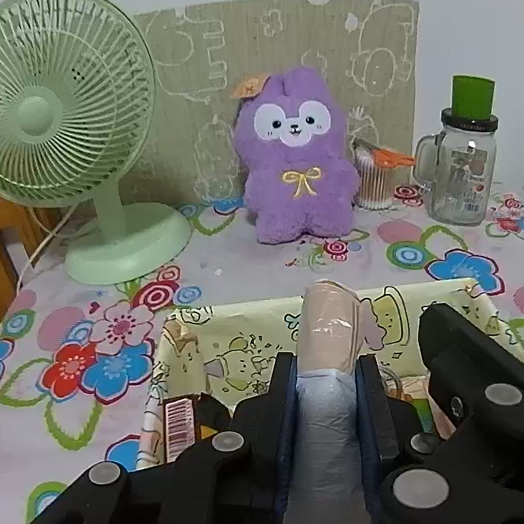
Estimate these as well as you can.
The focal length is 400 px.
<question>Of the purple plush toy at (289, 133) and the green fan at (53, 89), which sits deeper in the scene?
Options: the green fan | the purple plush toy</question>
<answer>the purple plush toy</answer>
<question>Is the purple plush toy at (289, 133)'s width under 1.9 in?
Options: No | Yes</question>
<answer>No</answer>
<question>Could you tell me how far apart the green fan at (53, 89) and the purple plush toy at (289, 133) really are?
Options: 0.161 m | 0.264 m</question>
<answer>0.264 m</answer>
